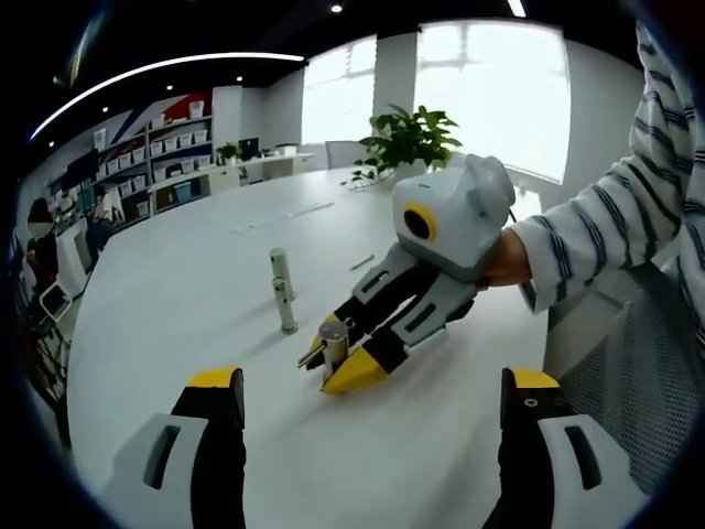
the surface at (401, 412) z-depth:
16 cm
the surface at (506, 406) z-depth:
8 cm
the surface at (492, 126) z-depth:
182 cm
